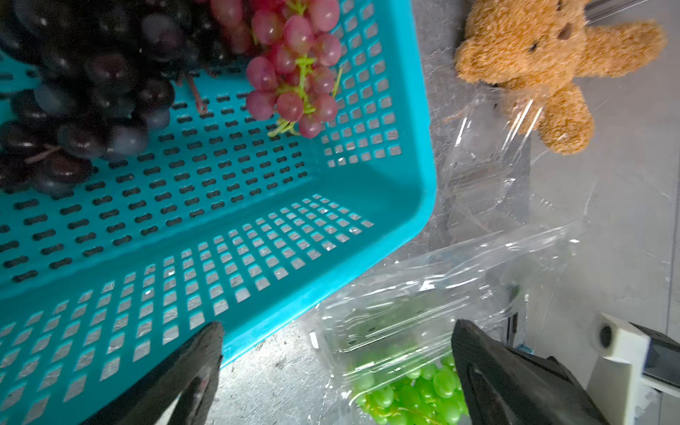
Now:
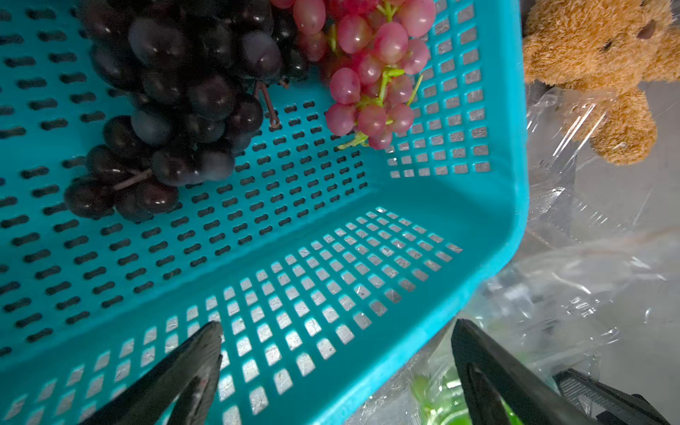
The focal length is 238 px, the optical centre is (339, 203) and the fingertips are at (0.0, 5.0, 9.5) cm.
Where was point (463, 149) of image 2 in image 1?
[380, 135]
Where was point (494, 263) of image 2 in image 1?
[399, 234]
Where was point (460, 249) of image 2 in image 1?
[372, 224]
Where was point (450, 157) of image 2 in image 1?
[371, 143]
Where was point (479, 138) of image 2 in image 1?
[390, 123]
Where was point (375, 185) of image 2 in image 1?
[314, 174]
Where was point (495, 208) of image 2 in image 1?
[406, 187]
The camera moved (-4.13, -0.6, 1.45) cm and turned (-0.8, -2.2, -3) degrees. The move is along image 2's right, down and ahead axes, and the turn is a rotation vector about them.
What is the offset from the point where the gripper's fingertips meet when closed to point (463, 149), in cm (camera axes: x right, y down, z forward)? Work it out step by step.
Same point in image 1: (380, 135)
Lens distortion: small
With the camera's turn undone = (380, 135) rotated by (0.8, 2.2, 3) degrees = (393, 133)
Parallax in x = 393 - 463 = -70 px
Pixels from centre = 393 - 339 = 54 px
Depth = (focal length * move right - pixels from centre * move ahead) / parallax = (238 * (-4.13) - 54 * 1.45) / (-70) = (-982.94 - 78.3) / (-70) = -1061.24 / (-70) = 15.2 cm
Right of the camera: about 8.0 cm
Down from the camera: about -3.2 cm
From the fingertips = (right, down, depth) - fingertips = (8.0, -3.2, 15.2) - (0.0, 5.0, 9.5) = (8.0, -8.2, 5.7) cm
Between the fingers? no
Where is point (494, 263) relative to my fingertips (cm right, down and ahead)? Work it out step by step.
Same point in image 1: (399, 234)
Lens distortion: small
With the camera's turn undone = (399, 234) rotated by (0.8, 2.2, 3) degrees = (407, 234)
Parallax in x = 407 - 494 = -87 px
Pixels from centre = 407 - 339 = 68 px
Depth = (focal length * move right - pixels from centre * move ahead) / parallax = (238 * (-4.13) - 68 * 1.45) / (-87) = (-982.94 - 98.6) / (-87) = -1081.54 / (-87) = 12.4 cm
Right of the camera: about 8.1 cm
Down from the camera: about 2.9 cm
From the fingertips = (right, down, depth) - fingertips = (8.1, 2.9, 12.4) - (0.0, 5.0, 9.5) = (8.1, -2.1, 2.9) cm
Between the fingers? no
